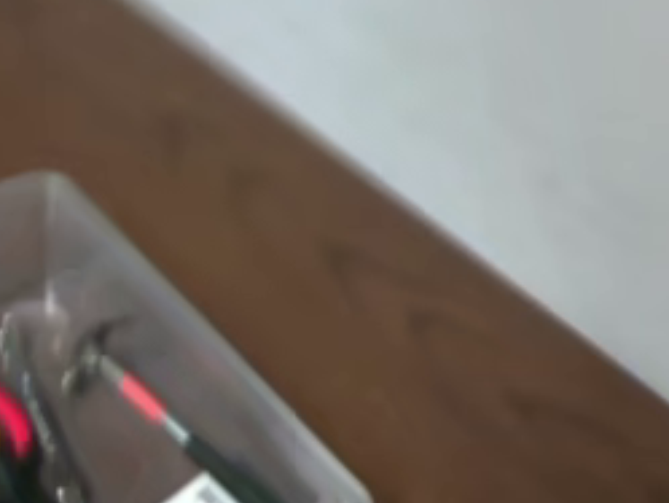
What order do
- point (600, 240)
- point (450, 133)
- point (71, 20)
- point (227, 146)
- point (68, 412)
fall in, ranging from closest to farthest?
point (68, 412)
point (600, 240)
point (450, 133)
point (227, 146)
point (71, 20)

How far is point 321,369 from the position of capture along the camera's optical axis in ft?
2.200

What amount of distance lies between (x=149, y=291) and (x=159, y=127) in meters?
0.285

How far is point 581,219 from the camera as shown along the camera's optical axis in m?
0.688

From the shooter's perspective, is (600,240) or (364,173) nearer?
(600,240)

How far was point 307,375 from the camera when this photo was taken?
666mm

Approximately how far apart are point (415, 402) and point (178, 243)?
0.228 m

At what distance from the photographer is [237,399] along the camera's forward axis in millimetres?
546

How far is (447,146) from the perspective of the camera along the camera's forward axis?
746mm

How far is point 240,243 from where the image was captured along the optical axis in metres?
0.740

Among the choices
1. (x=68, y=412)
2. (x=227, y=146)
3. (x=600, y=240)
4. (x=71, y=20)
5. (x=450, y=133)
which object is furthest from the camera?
(x=71, y=20)

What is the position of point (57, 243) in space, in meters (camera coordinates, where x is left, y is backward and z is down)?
(0.186, -0.631, -0.004)

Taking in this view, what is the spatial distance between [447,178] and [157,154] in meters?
0.250

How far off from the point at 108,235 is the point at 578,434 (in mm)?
388

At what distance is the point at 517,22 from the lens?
0.647 m

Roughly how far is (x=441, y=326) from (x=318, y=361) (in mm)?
117

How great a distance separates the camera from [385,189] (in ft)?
2.701

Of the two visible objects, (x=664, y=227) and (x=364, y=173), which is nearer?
(x=664, y=227)

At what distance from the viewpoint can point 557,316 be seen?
29.62 inches

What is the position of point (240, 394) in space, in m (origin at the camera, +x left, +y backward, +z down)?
(0.055, -0.540, 0.087)

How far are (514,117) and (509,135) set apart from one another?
18 millimetres

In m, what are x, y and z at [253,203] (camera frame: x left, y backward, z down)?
(0.066, -0.776, -0.040)

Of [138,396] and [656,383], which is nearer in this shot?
[138,396]
